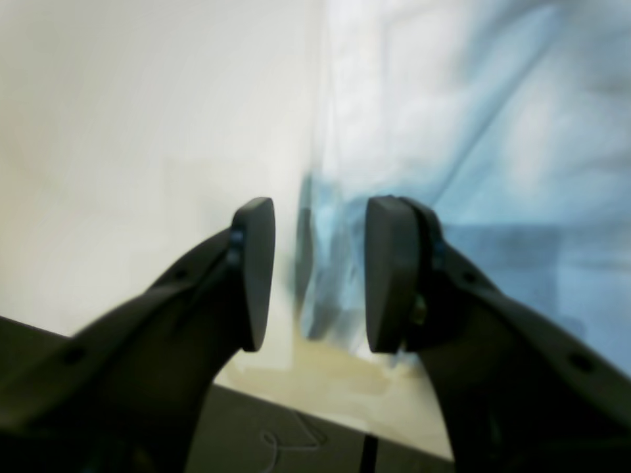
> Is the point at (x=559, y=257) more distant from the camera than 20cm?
No.
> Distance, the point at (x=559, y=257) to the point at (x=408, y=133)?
7.0cm.
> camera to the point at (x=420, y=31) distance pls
11.4cm.
